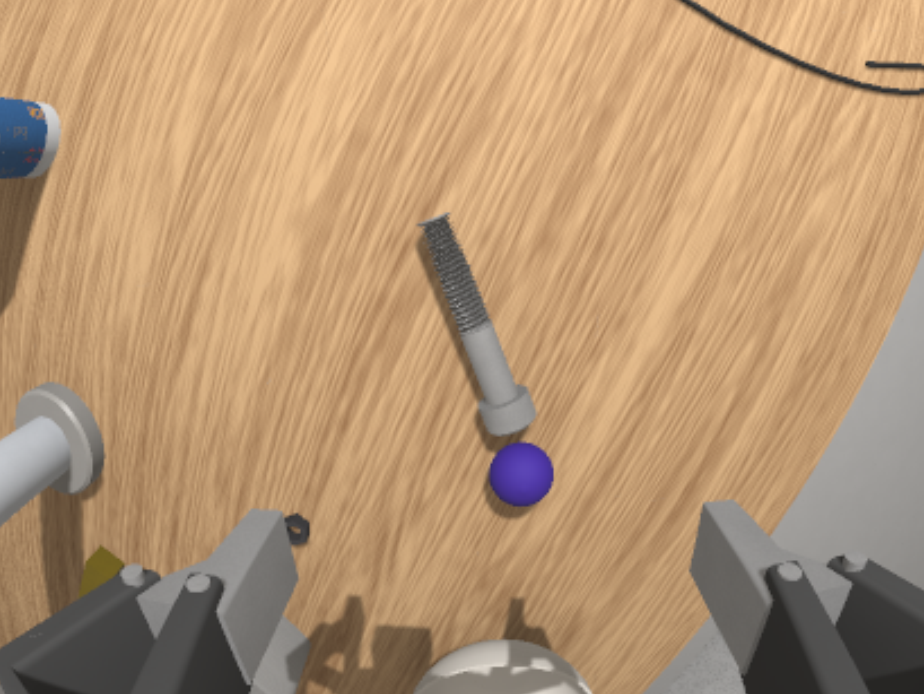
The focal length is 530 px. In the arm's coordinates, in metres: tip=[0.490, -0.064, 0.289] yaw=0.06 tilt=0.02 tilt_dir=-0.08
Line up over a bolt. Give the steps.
Bolt: pixel (477, 333)
Going straight down, the gripper lands at: (483, 336)
Error right in the picture ≈ -0.003 m
Error up in the picture ≈ 0.002 m
Picture right, in the arm's axes = (cos(yaw), sin(yaw)) = (cos(0.06), sin(0.06)) = (0.998, 0.060)
Picture up, in the arm's axes = (-sin(yaw), cos(yaw)) = (-0.060, 0.998)
Move = error right × picture right + error up × picture up = -0.003 × (0.998, 0.060) + 0.002 × (-0.060, 0.998) = (-0.003, 0.002) m
Goal = tip + move = (0.490, -0.064) + (-0.003, 0.002) = (0.487, -0.062) m
Distance to move = √((-0.003)² + 0.002²) = 0.004 m
Lined up before moving (within 0.02 m)? 0.004 < 0.02, so yes
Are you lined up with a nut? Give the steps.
Nut: pixel (301, 525)
Going straight down, the gripper lands at: (483, 336)
Error right in the picture ≈ -0.130 m
Error up in the picture ≈ -0.133 m
Picture right, in the arm's axes = (cos(yaw), sin(yaw)) = (cos(0.06), sin(0.06)) = (0.998, 0.060)
Picture up, in the arm's axes = (-sin(yaw), cos(yaw)) = (-0.060, 0.998)
Move = error right × picture right + error up × picture up = -0.130 × (0.998, 0.060) + (-0.133) × (-0.060, 0.998) = (-0.122, -0.141) m
Goal = tip + move = (0.490, -0.064) + (-0.122, -0.141) = (0.368, -0.205) m
Distance to move = √((-0.122)² + (-0.141)²) = 0.186 m
Lined up (within 0.02 m)? 0.186 ≥ 0.02, so no
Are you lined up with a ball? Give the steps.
Ball: pixel (520, 473)
Going straight down, the gripper lands at: (483, 336)
Error right in the picture ≈ 0.019 m
Error up in the picture ≈ -0.078 m
Picture right, in the arm's axes = (cos(yaw), sin(yaw)) = (cos(0.06), sin(0.06)) = (0.998, 0.060)
Picture up, in the arm's axes = (-sin(yaw), cos(yaw)) = (-0.060, 0.998)
Move = error right × picture right + error up × picture up = 0.019 × (0.998, 0.060) + (-0.078) × (-0.060, 0.998) = (0.024, -0.077) m
Goal = tip + move = (0.490, -0.064) + (0.024, -0.077) = (0.514, -0.141) m
Distance to move = √(0.024² + (-0.077)²) = 0.081 m
Lined up (within 0.02 m)? 0.081 ≥ 0.02, so no
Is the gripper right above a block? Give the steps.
Block: pixel (100, 570)
Going straight down, the gripper lands at: (483, 336)
Error right in the picture ≈ -0.329 m
Error up in the picture ≈ -0.188 m
Picture right, in the arm's axes = (cos(yaw), sin(yaw)) = (cos(0.06), sin(0.06)) = (0.998, 0.060)
Picture up, in the arm's axes = (-sin(yaw), cos(yaw)) = (-0.060, 0.998)
Move = error right × picture right + error up × picture up = -0.329 × (0.998, 0.060) + (-0.188) × (-0.060, 0.998) = (-0.317, -0.207) m
Goal = tip + move = (0.490, -0.064) + (-0.317, -0.207) = (0.173, -0.271) m
Distance to move = √((-0.317)² + (-0.207)²) = 0.379 m
Lined up (within 0.02 m)? 0.379 ≥ 0.02, so no
